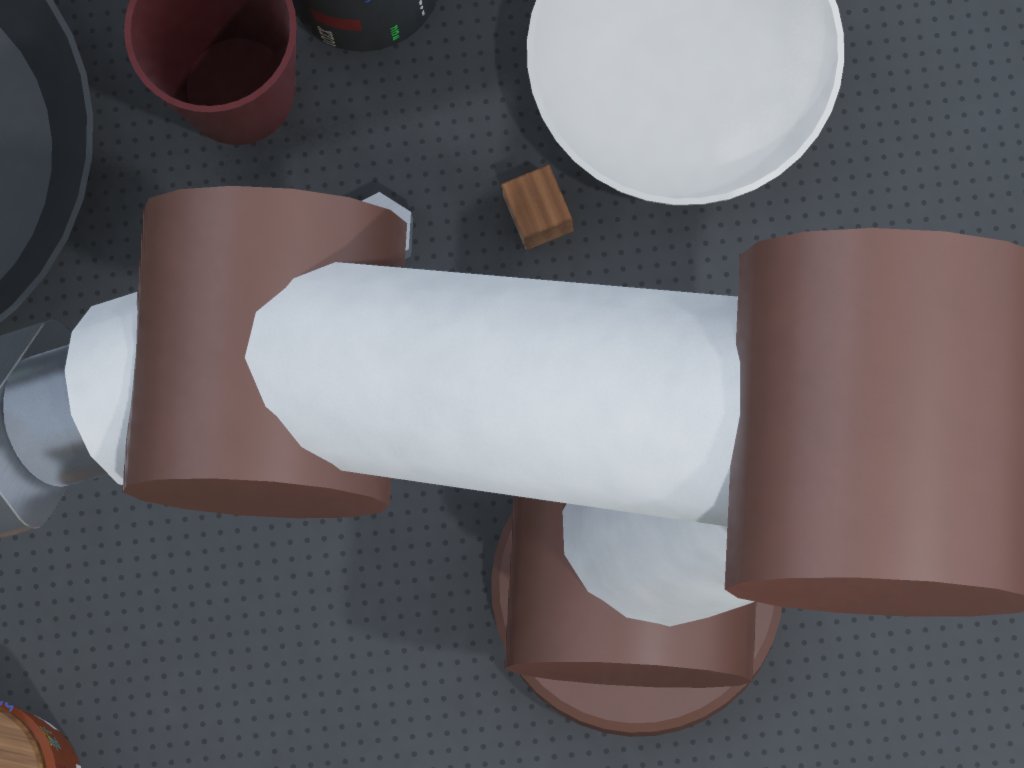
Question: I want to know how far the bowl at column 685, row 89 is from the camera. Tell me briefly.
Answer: Depth: 5.7 feet.

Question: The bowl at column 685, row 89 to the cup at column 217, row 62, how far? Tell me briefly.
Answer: It comes to 0.8 feet.

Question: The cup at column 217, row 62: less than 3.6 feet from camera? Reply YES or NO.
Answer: NO

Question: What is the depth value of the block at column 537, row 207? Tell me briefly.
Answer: The depth is 5.6 feet.

